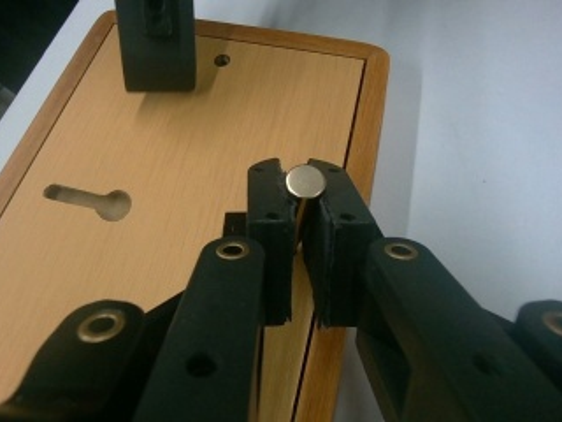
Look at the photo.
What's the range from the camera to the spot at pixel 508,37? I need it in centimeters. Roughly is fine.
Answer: 14 centimeters.
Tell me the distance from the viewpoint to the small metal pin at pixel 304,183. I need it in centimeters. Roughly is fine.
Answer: 9 centimeters.
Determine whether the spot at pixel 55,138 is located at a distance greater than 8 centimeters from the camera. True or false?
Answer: True.
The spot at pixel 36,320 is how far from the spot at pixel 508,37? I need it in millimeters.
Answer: 183 millimeters.
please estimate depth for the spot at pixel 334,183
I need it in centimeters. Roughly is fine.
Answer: 10 centimeters.
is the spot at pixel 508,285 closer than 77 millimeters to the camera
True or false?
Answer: False.
